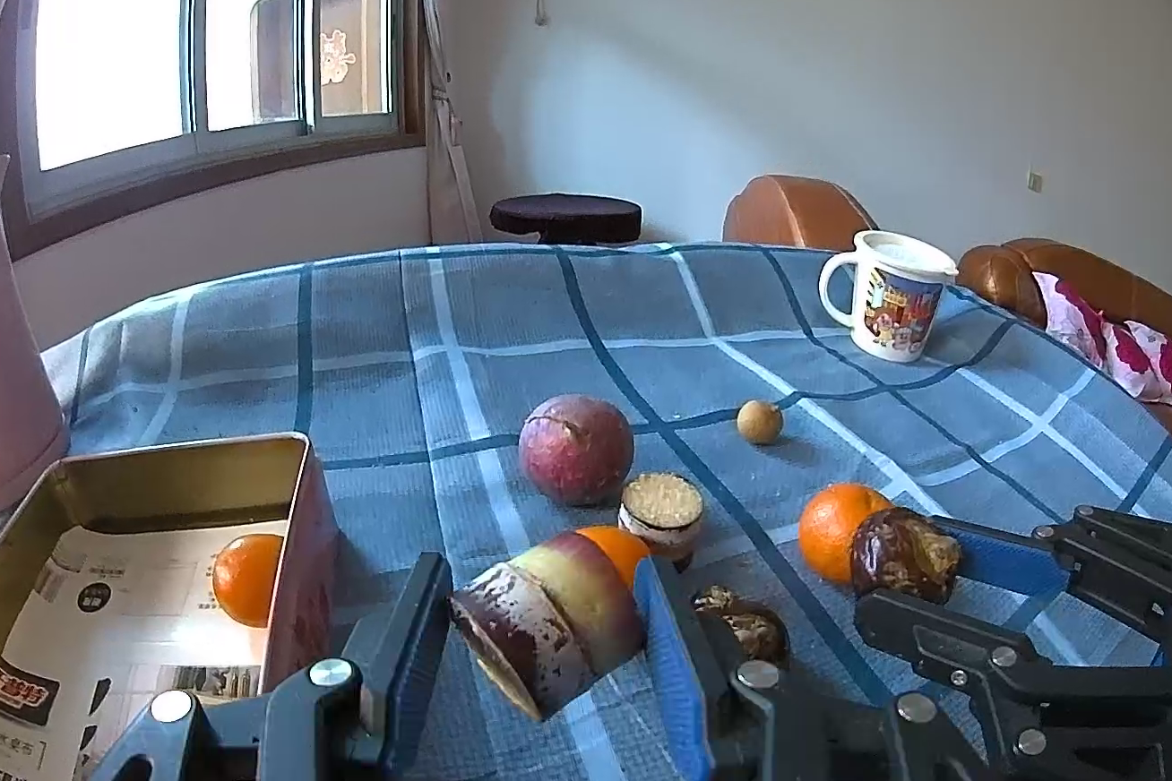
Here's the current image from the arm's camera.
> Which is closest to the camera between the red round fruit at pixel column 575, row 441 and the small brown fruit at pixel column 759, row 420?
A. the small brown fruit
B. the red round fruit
B
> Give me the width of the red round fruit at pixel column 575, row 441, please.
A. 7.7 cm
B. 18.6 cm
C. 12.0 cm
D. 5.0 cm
D
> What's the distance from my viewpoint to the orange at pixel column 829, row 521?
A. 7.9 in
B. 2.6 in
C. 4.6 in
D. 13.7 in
A
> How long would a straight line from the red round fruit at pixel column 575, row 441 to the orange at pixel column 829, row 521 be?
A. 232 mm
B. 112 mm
B
